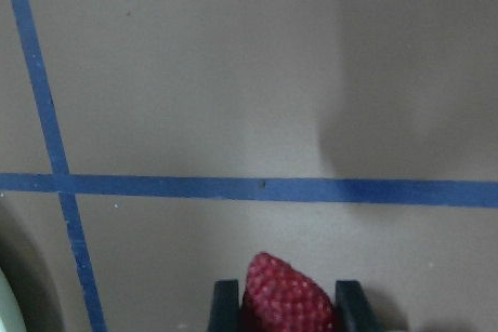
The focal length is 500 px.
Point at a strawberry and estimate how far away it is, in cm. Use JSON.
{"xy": [287, 313], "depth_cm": 13.3}
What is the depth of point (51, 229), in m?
0.250
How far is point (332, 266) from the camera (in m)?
0.203
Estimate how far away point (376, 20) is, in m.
0.169
